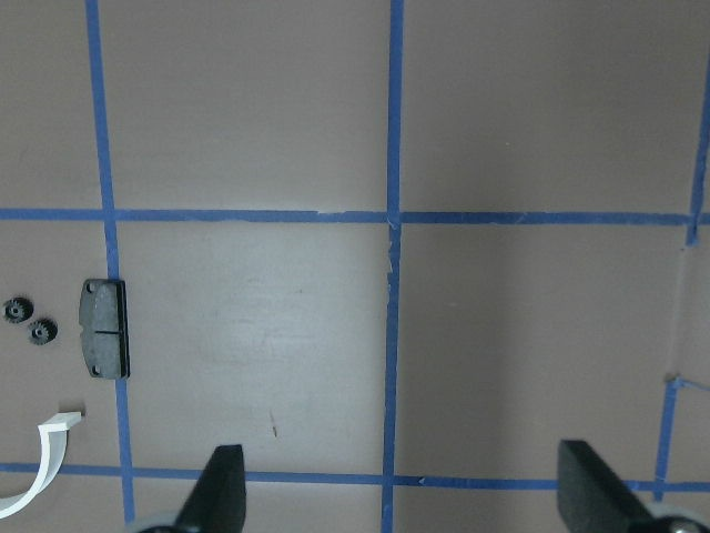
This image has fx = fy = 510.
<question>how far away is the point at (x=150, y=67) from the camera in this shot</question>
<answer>About 0.413 m</answer>
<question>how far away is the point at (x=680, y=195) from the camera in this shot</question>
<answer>About 0.414 m</answer>
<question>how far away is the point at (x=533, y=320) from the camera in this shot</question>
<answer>About 0.436 m</answer>
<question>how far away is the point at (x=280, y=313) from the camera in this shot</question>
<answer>About 0.444 m</answer>
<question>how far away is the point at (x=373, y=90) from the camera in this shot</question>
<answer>About 0.410 m</answer>
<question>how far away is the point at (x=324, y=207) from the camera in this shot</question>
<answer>About 0.427 m</answer>
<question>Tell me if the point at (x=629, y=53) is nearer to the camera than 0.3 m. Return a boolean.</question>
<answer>False</answer>
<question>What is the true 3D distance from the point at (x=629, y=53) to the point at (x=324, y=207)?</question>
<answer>About 0.266 m</answer>
